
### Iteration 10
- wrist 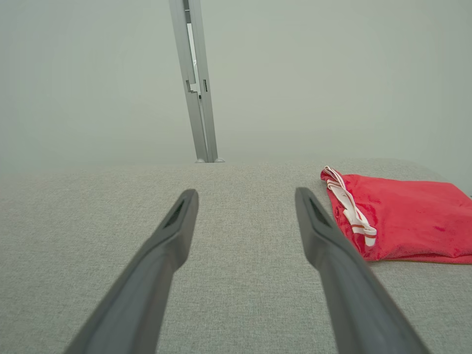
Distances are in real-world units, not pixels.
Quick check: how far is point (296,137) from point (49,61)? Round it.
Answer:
81 centimetres
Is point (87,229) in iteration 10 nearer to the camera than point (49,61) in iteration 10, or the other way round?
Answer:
point (87,229) in iteration 10
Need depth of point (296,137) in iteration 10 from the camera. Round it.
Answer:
79 centimetres

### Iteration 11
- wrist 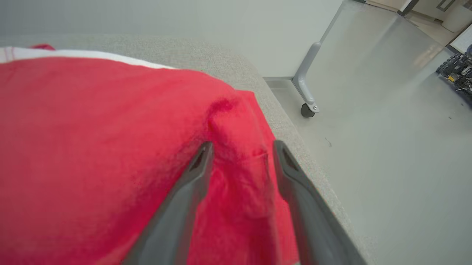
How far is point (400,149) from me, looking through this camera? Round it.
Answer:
80 centimetres
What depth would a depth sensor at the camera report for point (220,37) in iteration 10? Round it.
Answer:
66 centimetres
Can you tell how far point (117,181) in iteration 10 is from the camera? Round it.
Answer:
47 centimetres
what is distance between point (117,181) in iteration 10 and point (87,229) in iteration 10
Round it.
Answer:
14 centimetres
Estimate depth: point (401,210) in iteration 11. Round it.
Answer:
60 centimetres
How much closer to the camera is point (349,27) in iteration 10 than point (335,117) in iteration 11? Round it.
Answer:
21 centimetres
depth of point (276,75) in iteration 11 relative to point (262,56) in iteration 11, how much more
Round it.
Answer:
11 centimetres
